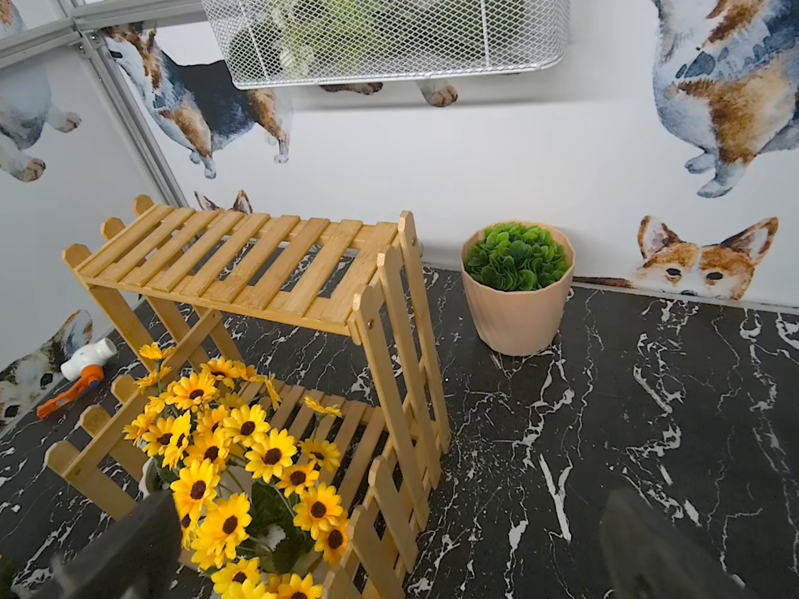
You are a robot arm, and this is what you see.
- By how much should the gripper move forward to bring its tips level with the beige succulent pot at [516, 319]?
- 37.4 centimetres
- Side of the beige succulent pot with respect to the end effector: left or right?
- right
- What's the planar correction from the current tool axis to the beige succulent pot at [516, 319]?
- right by 14.4 centimetres, down by 19.8 centimetres
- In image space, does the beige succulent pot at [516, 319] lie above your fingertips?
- yes
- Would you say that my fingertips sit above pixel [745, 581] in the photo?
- yes
